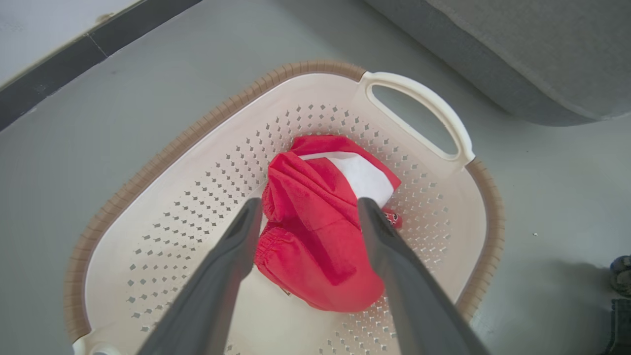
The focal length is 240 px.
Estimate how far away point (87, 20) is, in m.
0.327
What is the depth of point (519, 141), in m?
0.402
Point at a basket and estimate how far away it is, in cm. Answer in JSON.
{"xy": [163, 163], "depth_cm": 17.9}
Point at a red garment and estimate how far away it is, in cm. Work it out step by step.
Pixel: (316, 237)
Opposite edges: (313, 306), (340, 136)
Size in pixels = √((340 − 313)² + (306 − 136)²) = 172 px
Actual size ≈ 18.0 cm
Depth = focal length × actual size ÷ size in pixels = 240 × 18.0 ÷ 172 = 25.1 cm
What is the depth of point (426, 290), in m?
0.069
